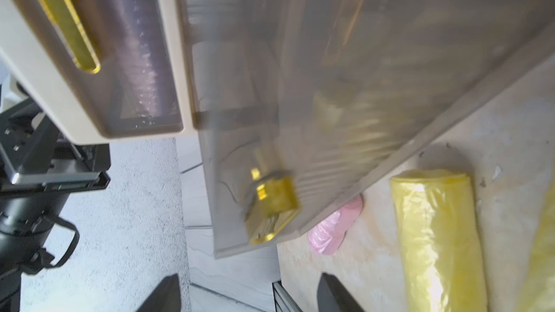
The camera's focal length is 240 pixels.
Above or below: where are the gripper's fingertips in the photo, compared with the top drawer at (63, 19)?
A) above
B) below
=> B
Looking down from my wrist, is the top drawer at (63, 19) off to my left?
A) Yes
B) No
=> A
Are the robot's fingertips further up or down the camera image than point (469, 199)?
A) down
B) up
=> A
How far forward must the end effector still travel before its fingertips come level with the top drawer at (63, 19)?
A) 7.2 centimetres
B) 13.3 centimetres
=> A
